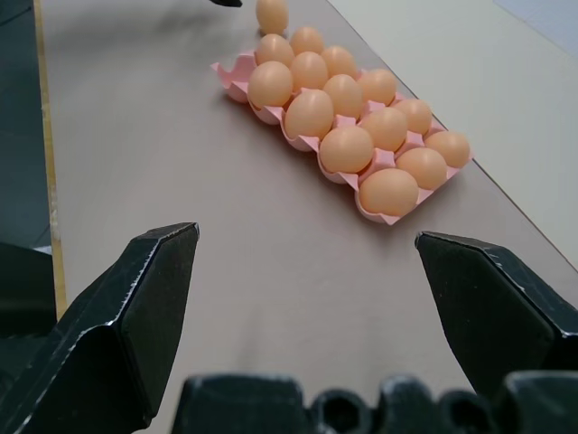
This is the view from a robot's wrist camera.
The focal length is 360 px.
- Depth ordering question: point (123, 344) in front of the carton at (230, 76) relative to the camera? True or false?
- True.
- Depth ordering question: point (349, 30) in front of point (256, 157) relative to the camera? True or false?
- False.
- Depth ordering question: point (307, 329) in front of point (470, 164) relative to the camera? True or false?
- True.
- Depth ordering question: point (336, 315) in front of point (274, 58) relative to the camera? True or false?
- True.
